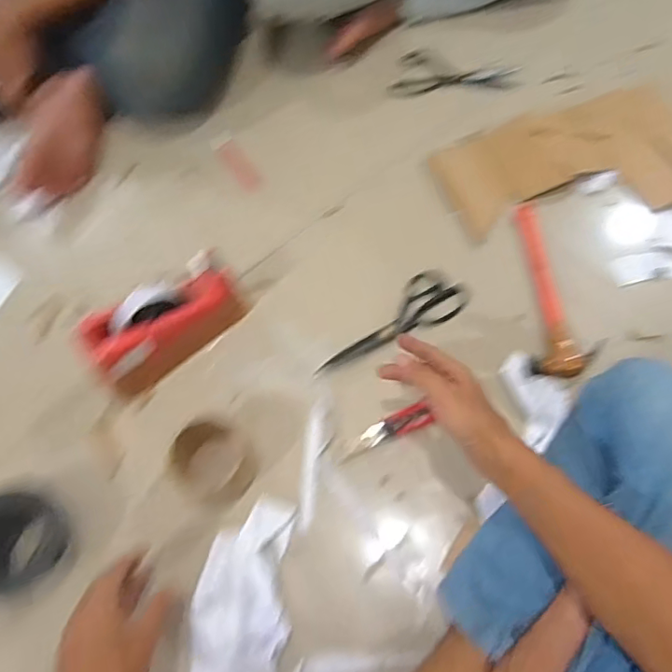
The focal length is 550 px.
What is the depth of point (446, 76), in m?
0.963
